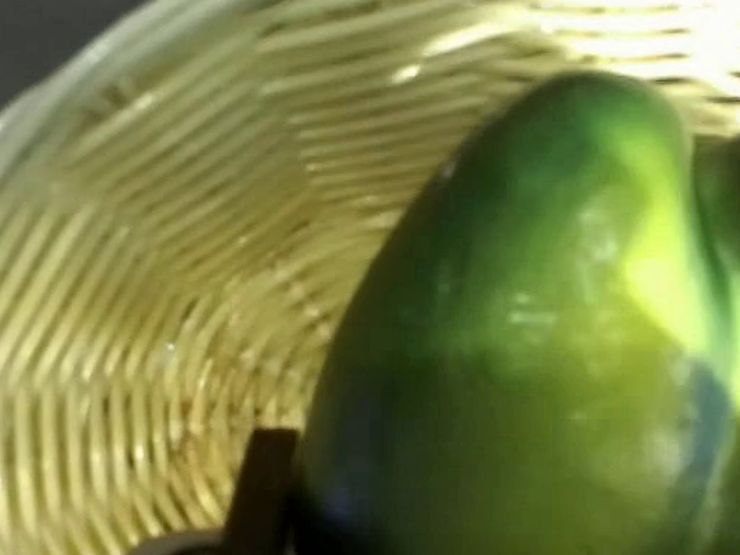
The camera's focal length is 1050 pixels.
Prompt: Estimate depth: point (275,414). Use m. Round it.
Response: 0.22

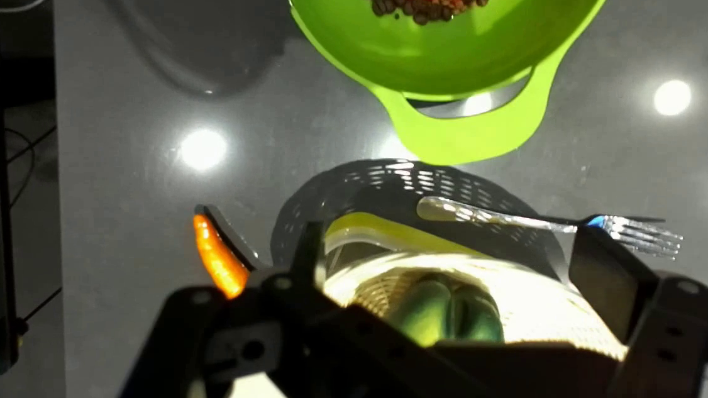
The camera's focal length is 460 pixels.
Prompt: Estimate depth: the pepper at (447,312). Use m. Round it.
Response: 0.25

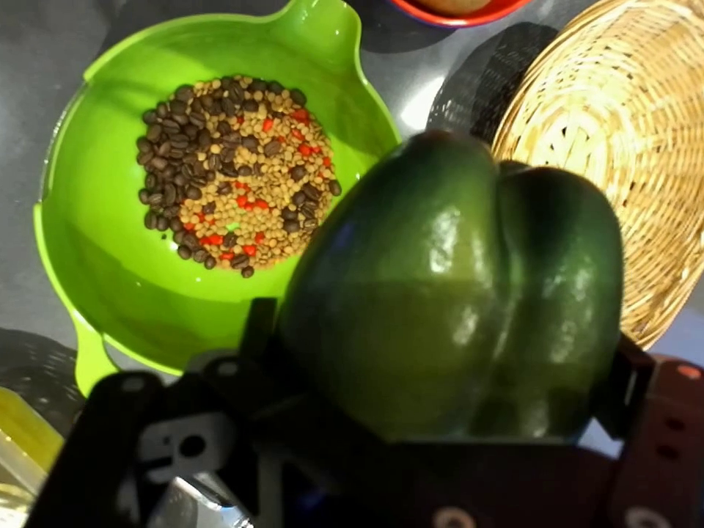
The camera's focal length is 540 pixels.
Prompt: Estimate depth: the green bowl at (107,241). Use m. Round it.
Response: 0.30

